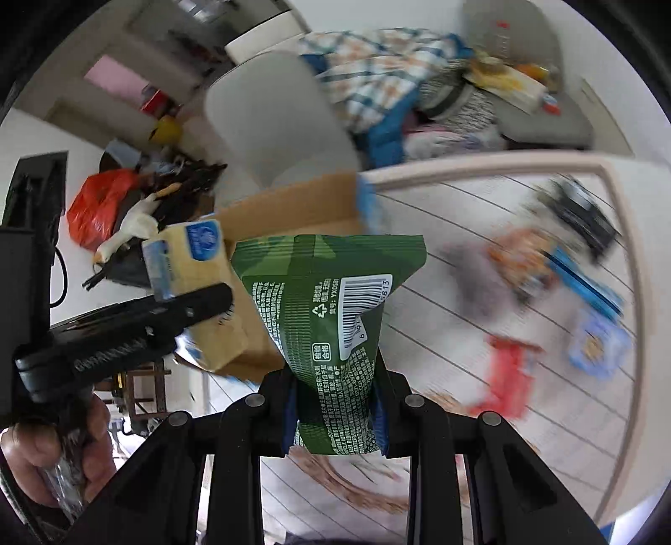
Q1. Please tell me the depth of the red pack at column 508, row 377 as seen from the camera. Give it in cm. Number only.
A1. 24

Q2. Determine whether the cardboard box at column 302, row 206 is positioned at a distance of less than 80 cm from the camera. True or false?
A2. true

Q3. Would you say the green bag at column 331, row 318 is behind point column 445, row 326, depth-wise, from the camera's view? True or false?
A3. false

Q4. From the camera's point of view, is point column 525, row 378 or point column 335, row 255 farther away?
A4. point column 525, row 378

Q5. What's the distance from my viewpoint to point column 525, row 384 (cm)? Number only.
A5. 23

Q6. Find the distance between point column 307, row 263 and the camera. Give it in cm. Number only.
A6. 10

